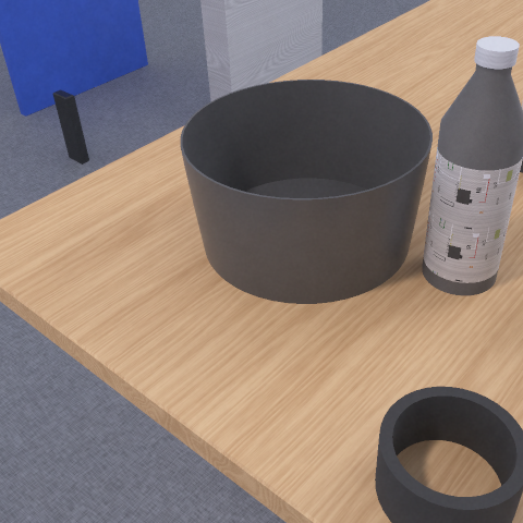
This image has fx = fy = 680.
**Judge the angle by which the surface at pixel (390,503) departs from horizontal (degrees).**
About 90 degrees

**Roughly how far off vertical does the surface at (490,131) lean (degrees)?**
About 26 degrees

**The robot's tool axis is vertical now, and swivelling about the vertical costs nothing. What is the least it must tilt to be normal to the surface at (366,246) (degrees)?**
About 85 degrees

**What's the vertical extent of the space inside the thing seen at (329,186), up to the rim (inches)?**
About 4.4 in

